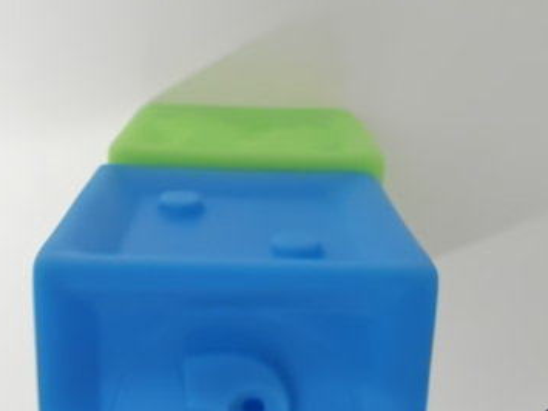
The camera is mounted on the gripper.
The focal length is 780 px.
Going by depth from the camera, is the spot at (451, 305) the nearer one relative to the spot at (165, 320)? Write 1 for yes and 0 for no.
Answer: 0
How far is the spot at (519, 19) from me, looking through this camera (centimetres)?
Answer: Roughly 19.9 centimeters.
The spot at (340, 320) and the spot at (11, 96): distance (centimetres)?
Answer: Roughly 12.9 centimeters.
